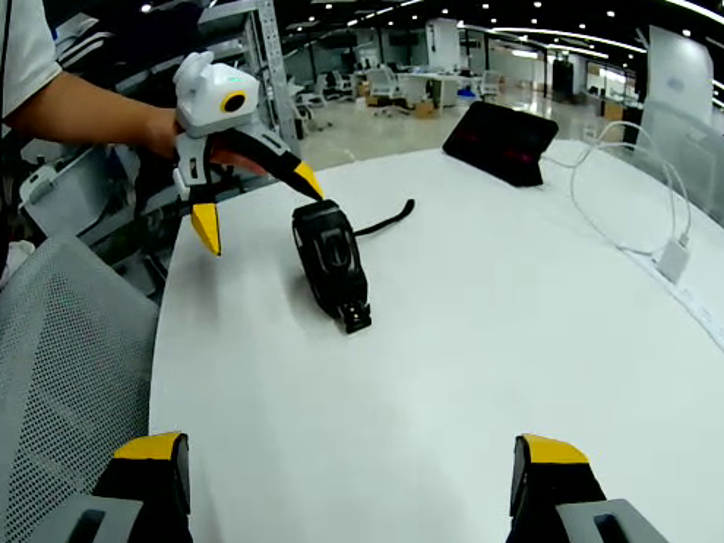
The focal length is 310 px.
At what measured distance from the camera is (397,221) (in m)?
0.392

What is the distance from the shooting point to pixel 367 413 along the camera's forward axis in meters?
0.198

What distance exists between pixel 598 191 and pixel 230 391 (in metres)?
0.666

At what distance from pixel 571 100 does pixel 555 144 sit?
534.2 cm

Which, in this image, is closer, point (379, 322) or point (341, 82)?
point (379, 322)

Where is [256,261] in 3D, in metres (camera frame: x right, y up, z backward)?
(-0.126, 0.013, -0.356)

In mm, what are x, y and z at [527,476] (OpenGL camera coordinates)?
(53, -64, -72)

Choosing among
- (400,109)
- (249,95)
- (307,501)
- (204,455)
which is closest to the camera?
(307,501)

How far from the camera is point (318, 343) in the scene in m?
0.252

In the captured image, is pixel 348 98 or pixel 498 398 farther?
pixel 348 98

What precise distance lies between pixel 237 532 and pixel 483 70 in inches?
238.61

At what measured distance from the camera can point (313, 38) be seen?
4.338 meters

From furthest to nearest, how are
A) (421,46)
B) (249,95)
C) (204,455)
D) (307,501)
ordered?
(421,46) > (249,95) > (204,455) > (307,501)

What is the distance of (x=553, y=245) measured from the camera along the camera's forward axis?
331 mm

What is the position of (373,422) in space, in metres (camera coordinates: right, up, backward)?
(0.009, -0.102, -0.192)

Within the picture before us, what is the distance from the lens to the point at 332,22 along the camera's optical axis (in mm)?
4198

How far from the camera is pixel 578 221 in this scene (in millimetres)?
371

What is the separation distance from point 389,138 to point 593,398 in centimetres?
332.4

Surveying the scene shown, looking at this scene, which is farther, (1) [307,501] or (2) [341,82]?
(2) [341,82]

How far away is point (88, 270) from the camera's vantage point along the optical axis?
0.226 metres

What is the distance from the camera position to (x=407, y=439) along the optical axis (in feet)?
0.591

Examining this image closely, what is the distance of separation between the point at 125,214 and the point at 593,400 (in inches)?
50.03

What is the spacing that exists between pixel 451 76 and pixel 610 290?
15.851ft
